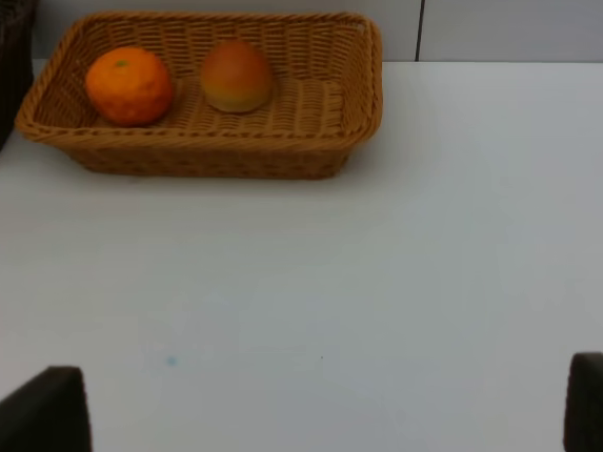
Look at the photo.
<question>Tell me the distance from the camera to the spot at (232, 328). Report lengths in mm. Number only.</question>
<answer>451</answer>
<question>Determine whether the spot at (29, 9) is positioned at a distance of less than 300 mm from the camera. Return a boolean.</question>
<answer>false</answer>
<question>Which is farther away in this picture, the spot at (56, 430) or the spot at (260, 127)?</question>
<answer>spot at (260, 127)</answer>
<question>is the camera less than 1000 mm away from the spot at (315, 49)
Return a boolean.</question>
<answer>true</answer>
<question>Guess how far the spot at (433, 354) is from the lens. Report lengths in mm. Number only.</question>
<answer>430</answer>
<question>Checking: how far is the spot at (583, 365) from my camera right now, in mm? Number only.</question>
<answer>110</answer>
